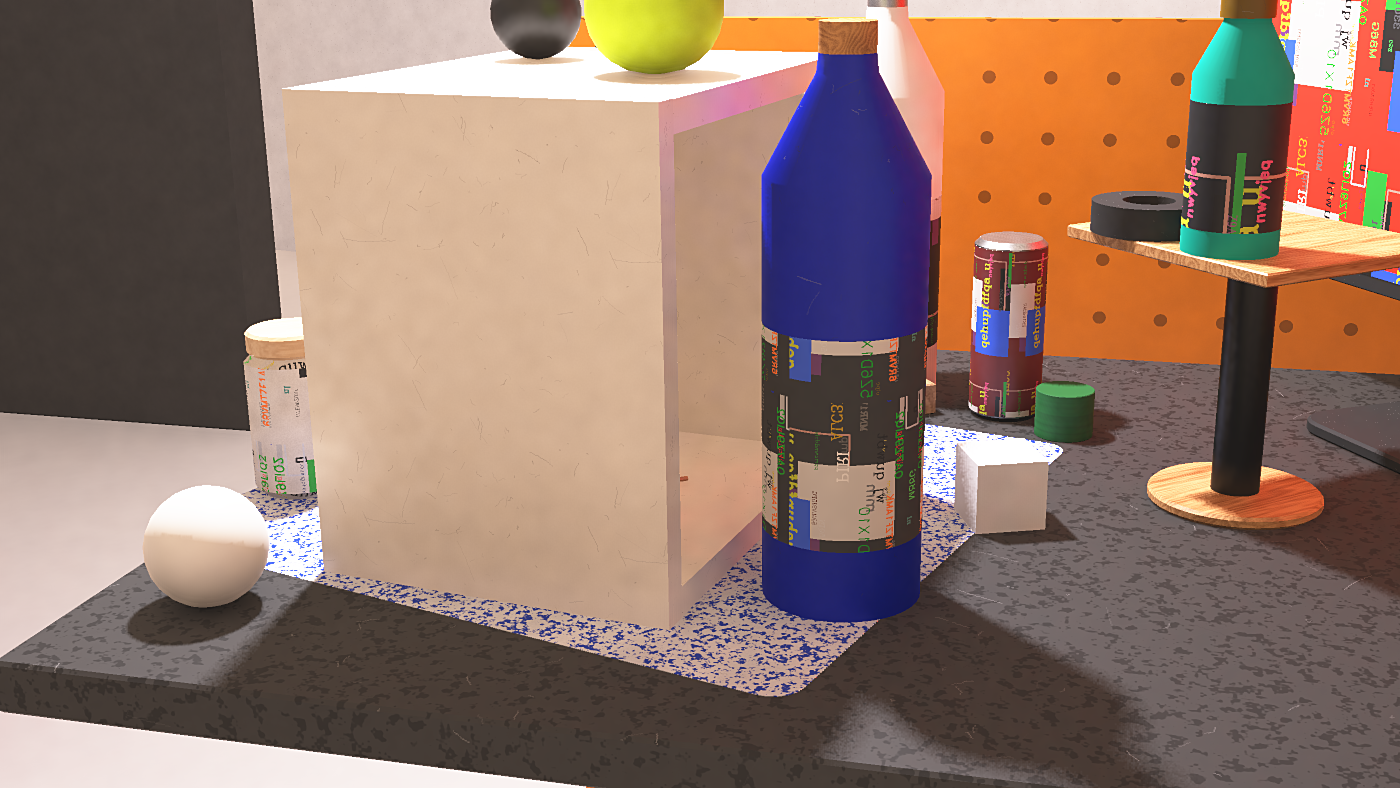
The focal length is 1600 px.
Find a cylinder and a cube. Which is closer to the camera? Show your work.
Cylinder: at (1064, 411), depth ≈ 113.0 cm
Cube: at (1001, 486), depth ≈ 96.6 cm
Compare the depths: 96.6 < 113.0
Closer: cube
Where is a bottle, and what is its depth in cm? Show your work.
Location: (1238, 138)
Edge pixels: (1188, 124), (1289, 133)
Apparent span = sqrt((1289 - 1188)^2 + (133 - 124)^2) = 101 px
Actual span ≈ 5.4 cm
Distance from the camera = focal length * actual span / apparent span = 1600 * 5.4 / 101 = 85.5 cm
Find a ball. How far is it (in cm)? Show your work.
Location: (206, 546)
Edge pixels: (143, 546), (268, 546)
Apparent span = 268 - 143 = 125 px
Actual span ≈ 6.5 cm
Distance from the camera = focal length * actual span / apparent span = 1600 * 6.5 / 125 = 83.2 cm
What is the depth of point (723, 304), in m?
1.077
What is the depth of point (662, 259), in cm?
79.2
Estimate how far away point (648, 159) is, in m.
0.779
